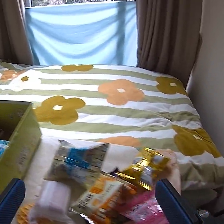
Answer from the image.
distance between the orange packet @ 104,199 and the grey-blue packet @ 79,161 (millimetres):
103
Distance (the striped flower quilt @ 114,105, the gold packet @ 147,166) (millimetres):
564
farther from lens, the orange packet @ 104,199 or the lime-green cardboard box @ 18,151:
lime-green cardboard box
farther object (the gold packet @ 147,166 | the spot at pixel 25,60):
spot at pixel 25,60
est. distance the white packet @ 53,199 to the lime-green cardboard box @ 18,151 (millimetres):
131
3D dist the spot at pixel 85,102 to the spot at pixel 33,23 (millimetres):
1124
range delta the grey-blue packet @ 79,161 minus the white packet @ 53,199 (millimetres):
65
